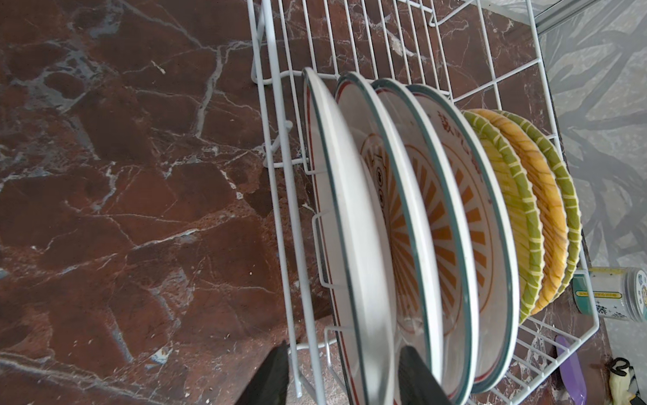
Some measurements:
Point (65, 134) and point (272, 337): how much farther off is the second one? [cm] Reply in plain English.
The difference in camera distance, point (272, 337) minus point (65, 134), is 4.3 centimetres.
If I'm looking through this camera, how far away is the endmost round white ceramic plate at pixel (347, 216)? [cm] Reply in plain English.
The endmost round white ceramic plate at pixel (347, 216) is at a depth of 8.9 centimetres.
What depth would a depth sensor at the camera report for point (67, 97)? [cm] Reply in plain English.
The camera is separated from point (67, 97) by 21.1 centimetres.
